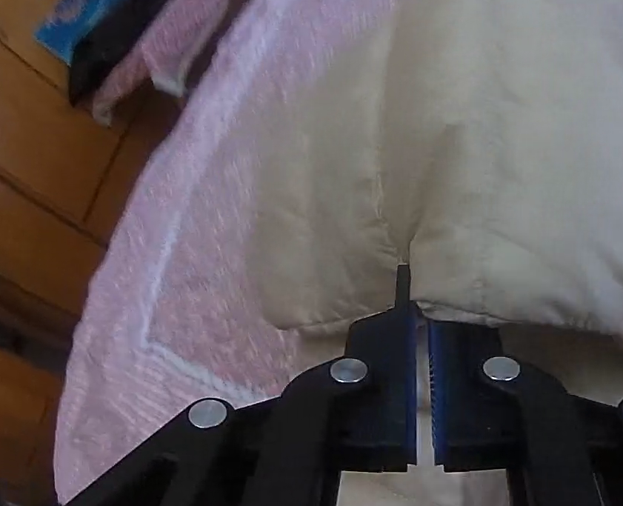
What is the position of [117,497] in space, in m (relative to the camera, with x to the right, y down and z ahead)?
(-0.034, 0.040, 0.062)

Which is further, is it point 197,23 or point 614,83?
point 197,23

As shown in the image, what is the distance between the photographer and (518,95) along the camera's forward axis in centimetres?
10.0

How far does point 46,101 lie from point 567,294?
1.867 meters

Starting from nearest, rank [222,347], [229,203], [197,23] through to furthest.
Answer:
[222,347] → [229,203] → [197,23]

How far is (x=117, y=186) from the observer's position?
5.591 ft

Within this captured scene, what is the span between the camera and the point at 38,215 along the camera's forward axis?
4.991 feet

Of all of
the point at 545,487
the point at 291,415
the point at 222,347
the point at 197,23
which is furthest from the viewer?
the point at 197,23

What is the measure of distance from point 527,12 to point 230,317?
0.964 feet

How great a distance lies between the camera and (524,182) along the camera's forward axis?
9.4 centimetres

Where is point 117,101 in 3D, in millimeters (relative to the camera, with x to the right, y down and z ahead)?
(-813, -557, 1670)

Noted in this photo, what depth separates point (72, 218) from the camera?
5.242 ft

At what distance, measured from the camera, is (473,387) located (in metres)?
0.080

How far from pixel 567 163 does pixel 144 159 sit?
1870mm

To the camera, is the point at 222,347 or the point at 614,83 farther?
the point at 222,347

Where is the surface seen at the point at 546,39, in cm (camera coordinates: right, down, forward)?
(6.3, -5.8, 10.4)

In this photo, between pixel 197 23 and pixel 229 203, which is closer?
pixel 229 203

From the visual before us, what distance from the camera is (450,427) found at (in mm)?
74

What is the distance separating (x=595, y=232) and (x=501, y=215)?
2.3 cm

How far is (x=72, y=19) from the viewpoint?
4.995 feet

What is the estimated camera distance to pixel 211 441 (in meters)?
0.073

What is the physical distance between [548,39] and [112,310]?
1.791 ft

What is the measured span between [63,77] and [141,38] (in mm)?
463
